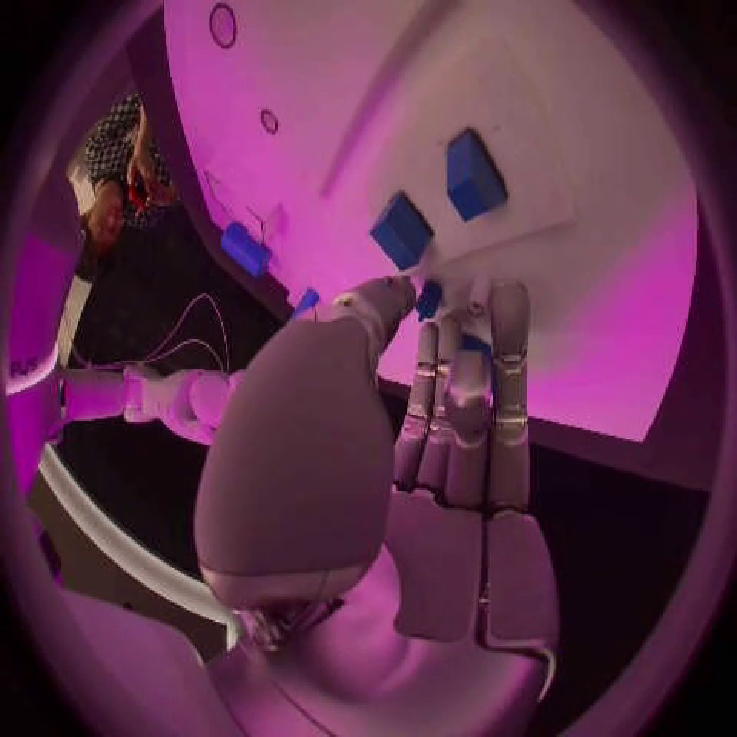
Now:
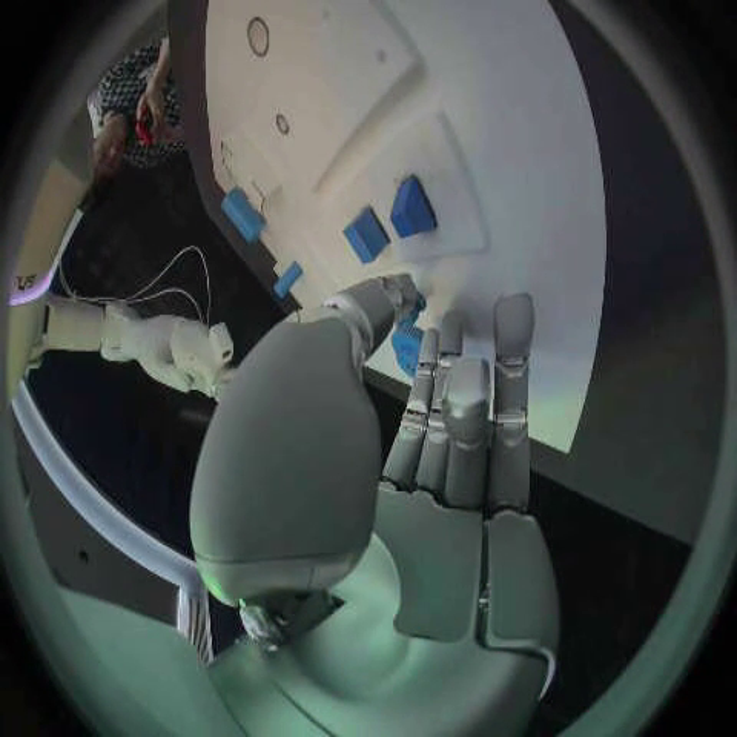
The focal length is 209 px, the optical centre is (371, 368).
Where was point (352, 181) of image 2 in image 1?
[372, 164]
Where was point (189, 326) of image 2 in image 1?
[209, 376]
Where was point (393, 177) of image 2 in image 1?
[437, 140]
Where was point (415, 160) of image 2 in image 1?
[468, 107]
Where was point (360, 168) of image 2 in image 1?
[381, 143]
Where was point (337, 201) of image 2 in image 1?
[353, 199]
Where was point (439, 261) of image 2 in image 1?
[505, 247]
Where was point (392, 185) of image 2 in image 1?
[436, 151]
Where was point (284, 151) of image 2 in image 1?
[278, 154]
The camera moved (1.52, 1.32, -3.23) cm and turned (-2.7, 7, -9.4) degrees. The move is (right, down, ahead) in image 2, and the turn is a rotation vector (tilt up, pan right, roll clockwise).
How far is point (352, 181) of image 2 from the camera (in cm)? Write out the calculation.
Same point in image 1: (372, 164)
Lens distortion: too large to triangulate
Depth: about 10.6 cm
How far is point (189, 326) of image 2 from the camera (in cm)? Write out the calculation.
Same point in image 1: (209, 376)
Lens distortion: too large to triangulate
Depth: about 27.4 cm
